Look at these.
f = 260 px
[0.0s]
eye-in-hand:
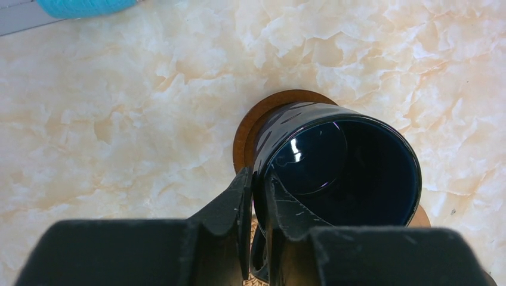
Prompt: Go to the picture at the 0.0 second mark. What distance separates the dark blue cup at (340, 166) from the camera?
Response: ~19.7 centimeters

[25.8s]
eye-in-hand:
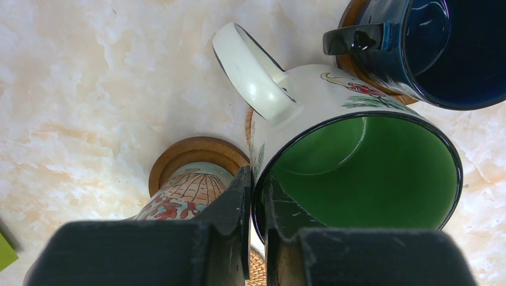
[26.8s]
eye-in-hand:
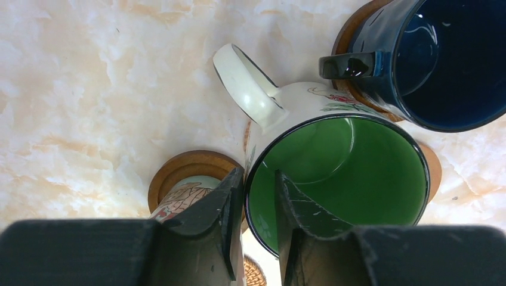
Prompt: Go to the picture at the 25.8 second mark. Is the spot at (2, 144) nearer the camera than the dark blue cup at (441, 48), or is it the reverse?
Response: the dark blue cup at (441, 48)

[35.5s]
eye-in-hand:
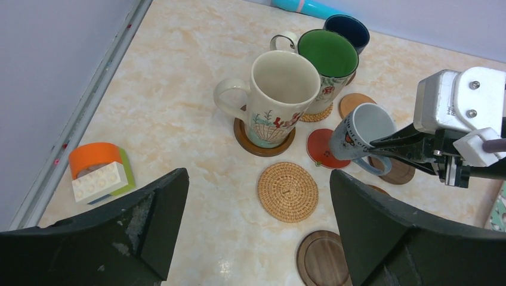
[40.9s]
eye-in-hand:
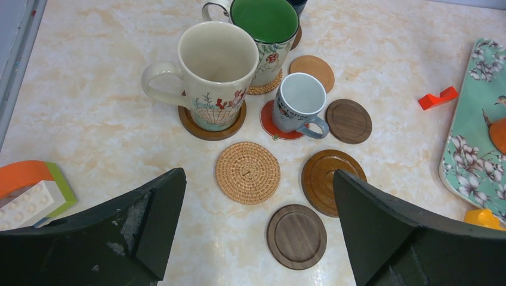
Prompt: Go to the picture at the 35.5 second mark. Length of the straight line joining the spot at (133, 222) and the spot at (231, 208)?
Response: ~31.5 centimeters

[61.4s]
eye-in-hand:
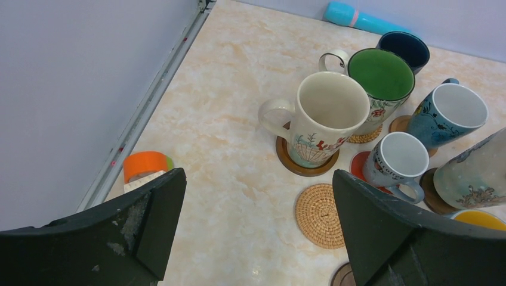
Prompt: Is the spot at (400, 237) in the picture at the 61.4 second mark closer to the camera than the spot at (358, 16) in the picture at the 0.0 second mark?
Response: yes

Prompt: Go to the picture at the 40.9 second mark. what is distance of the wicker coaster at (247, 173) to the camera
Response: ~39.3 centimeters

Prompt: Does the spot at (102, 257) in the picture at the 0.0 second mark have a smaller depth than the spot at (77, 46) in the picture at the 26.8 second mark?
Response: yes

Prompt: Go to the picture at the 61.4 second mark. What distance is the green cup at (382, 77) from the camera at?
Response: ~41.6 centimeters

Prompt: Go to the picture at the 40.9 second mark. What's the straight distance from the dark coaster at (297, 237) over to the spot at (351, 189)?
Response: ~27.5 centimeters

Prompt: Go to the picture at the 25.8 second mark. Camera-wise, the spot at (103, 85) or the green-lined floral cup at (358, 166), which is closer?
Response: the green-lined floral cup at (358, 166)

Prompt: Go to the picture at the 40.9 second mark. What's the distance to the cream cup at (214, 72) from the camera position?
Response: ~37.5 centimeters

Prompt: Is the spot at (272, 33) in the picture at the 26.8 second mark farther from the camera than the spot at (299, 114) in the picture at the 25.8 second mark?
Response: yes

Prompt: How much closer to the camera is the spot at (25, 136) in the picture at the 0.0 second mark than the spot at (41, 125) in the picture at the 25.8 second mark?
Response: 3.6 centimeters

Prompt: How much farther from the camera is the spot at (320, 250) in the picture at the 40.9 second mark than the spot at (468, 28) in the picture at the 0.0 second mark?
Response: 13.0 centimeters

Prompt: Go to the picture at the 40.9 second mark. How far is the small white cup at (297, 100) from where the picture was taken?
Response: ~40.4 centimeters

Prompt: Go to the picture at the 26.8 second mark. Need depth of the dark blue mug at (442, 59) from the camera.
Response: ~21.0 centimeters

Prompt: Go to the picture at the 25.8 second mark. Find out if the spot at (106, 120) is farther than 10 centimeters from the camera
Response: yes

